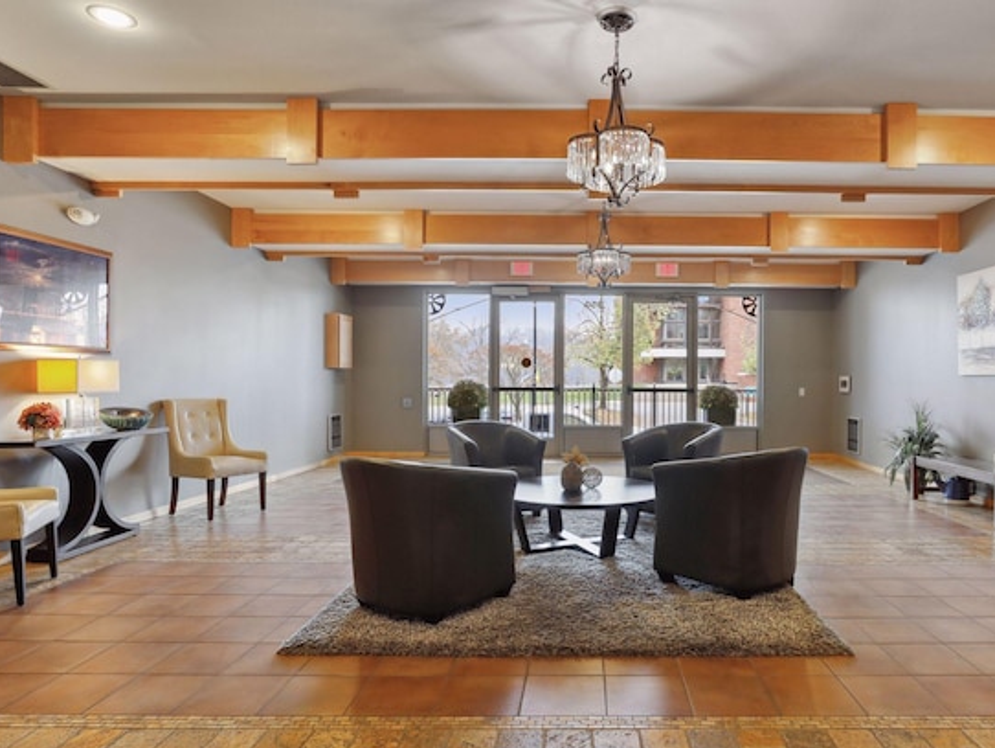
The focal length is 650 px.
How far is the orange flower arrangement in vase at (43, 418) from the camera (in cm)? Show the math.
Endpoints: (17, 421), (63, 421)
Actual size ≈ 26.3 cm
Apparent size = 63 - 17 = 46 px
Distance from the camera = focal length · actual size / apparent size = 650 · 26.3 / 46 = 371.6 cm
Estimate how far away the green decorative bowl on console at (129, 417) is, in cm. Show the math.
Endpoints: (99, 418), (151, 418)
Actual size ≈ 35.5 cm
Apparent size = 151 - 99 = 52 px
Distance from the camera = focal length · actual size / apparent size = 650 · 35.5 / 52 = 443.8 cm
